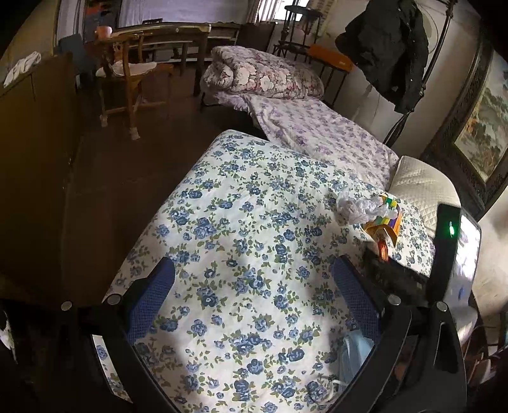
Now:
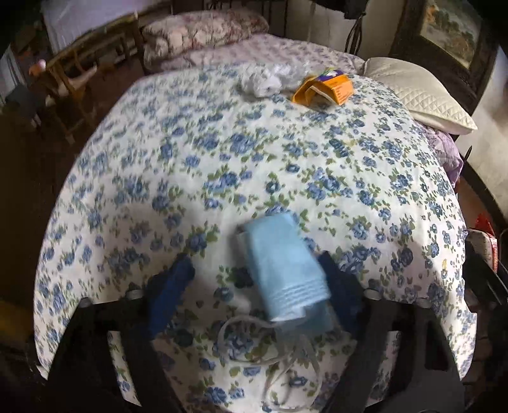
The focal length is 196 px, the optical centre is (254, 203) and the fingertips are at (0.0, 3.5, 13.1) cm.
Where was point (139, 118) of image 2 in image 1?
[245, 194]
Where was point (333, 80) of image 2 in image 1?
[396, 224]
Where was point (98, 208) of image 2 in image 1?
[211, 286]
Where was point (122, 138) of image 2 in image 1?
[229, 210]
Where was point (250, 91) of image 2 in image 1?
[342, 212]
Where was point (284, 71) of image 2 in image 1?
[371, 208]
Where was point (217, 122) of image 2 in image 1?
[318, 237]
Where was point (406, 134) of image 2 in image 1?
[423, 266]
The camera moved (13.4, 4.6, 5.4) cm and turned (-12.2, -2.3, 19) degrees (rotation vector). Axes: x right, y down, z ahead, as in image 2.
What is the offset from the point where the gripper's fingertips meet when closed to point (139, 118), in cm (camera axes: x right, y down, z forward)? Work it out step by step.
In image 1: (245, 194)
Lens distortion: too large to triangulate
Estimated depth ≈ 20.3 cm
Right of the camera ≈ -14.9 cm
Down from the camera ≈ -10.9 cm
From the fingertips = (right, down, depth) - fingertips = (-14.9, -10.9, 20.3) - (0.0, 3.5, 13.1) = (-14.9, -14.4, 7.2) cm
Is that point where the fingertips would close? no
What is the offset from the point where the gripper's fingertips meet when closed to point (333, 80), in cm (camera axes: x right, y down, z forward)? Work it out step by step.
In image 1: (396, 224)
Lens distortion: too large to triangulate
Estimated depth ≈ 18.1 cm
Right of the camera ≈ 9.1 cm
Down from the camera ≈ -14.3 cm
From the fingertips = (right, down, depth) - fingertips = (9.1, -14.3, 18.1) - (0.0, 3.5, 13.1) = (9.1, -17.8, 5.0) cm
Is that point where the fingertips would close? no
